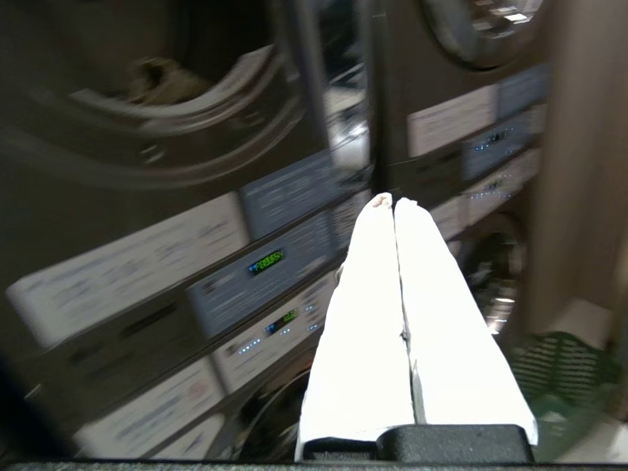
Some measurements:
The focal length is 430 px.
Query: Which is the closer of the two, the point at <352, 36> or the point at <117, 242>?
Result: Between the point at <352, 36> and the point at <117, 242>, the one closer to the camera is the point at <117, 242>.
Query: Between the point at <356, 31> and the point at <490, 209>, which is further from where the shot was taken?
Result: In terms of distance to the camera, between the point at <490, 209> and the point at <356, 31> the larger belongs to the point at <490, 209>.
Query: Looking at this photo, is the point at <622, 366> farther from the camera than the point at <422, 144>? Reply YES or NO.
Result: YES
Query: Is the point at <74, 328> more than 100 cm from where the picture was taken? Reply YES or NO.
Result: NO
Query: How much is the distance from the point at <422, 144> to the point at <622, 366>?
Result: Between the point at <422, 144> and the point at <622, 366>, the distance is 108.6 cm.
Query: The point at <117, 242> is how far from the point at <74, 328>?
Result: The Euclidean distance from the point at <74, 328> to the point at <117, 242> measures 12.1 cm.
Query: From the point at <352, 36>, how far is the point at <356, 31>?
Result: The distance of the point at <352, 36> from the point at <356, 31> is about 1.1 cm.
